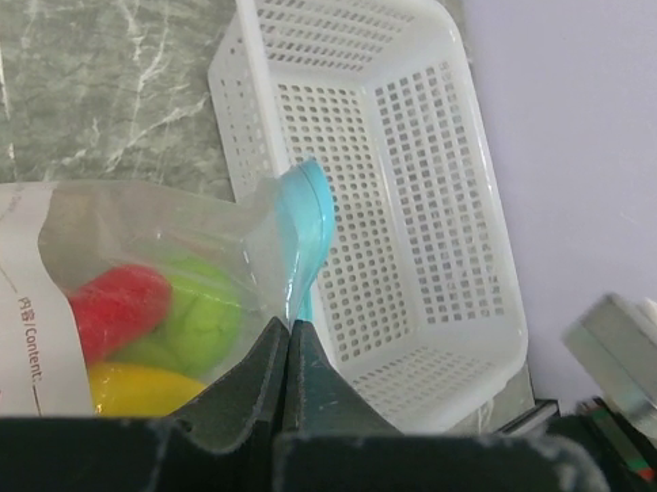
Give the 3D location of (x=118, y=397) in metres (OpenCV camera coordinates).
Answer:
(-0.088, 0.063, 0.216)

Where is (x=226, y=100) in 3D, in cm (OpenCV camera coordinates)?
(-7.7, -10.8, 39.9)

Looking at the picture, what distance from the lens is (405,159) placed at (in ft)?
1.799

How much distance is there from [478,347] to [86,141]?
381 mm

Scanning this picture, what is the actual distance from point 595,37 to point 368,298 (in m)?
0.469

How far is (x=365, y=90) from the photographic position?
55.4 centimetres

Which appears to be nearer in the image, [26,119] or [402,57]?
[26,119]

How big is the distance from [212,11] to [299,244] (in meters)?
0.374

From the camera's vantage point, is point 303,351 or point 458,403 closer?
point 303,351

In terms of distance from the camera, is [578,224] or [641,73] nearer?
[641,73]

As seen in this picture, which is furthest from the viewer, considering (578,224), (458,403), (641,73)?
(578,224)

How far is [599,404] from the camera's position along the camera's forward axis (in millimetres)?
212

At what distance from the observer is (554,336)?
750 mm

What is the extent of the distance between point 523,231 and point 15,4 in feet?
2.164

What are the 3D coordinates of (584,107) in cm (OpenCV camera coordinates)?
(33.2, -17.9, 70.1)

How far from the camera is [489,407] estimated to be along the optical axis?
2.104 feet

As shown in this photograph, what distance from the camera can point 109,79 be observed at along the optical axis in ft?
1.214

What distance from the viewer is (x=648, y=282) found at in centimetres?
66.5

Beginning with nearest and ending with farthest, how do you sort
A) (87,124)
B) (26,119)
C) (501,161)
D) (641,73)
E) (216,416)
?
1. (216,416)
2. (26,119)
3. (87,124)
4. (641,73)
5. (501,161)

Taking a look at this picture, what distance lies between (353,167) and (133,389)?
0.352m

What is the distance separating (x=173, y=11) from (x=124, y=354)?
11.83 inches

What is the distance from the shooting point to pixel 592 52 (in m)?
0.690

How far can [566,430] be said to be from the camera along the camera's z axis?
0.204 m
